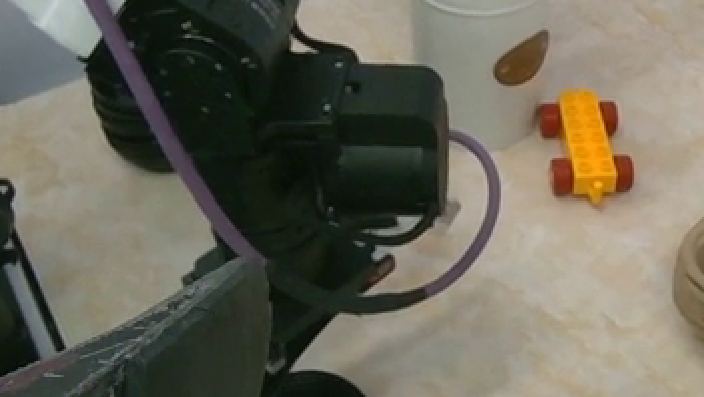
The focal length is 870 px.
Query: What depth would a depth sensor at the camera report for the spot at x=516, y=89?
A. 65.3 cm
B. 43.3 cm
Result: A
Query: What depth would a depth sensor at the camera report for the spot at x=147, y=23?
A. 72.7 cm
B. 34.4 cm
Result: B
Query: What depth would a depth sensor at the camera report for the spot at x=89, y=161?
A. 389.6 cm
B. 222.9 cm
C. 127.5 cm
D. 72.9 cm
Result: D
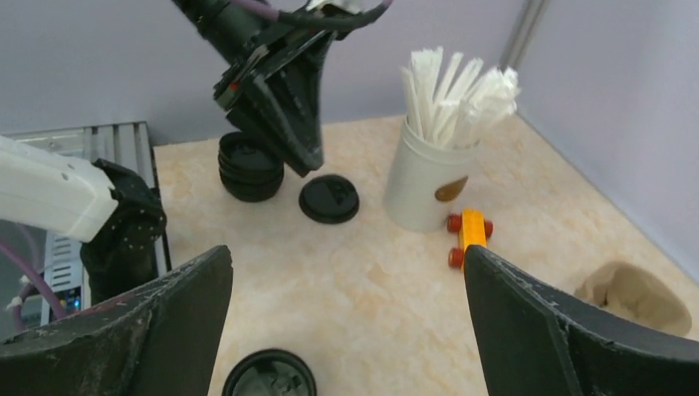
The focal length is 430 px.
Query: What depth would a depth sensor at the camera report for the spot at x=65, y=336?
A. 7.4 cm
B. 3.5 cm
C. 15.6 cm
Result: A
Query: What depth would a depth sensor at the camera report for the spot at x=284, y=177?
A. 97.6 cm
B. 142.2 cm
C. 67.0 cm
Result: C
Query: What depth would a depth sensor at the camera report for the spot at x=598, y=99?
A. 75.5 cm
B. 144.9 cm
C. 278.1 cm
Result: A
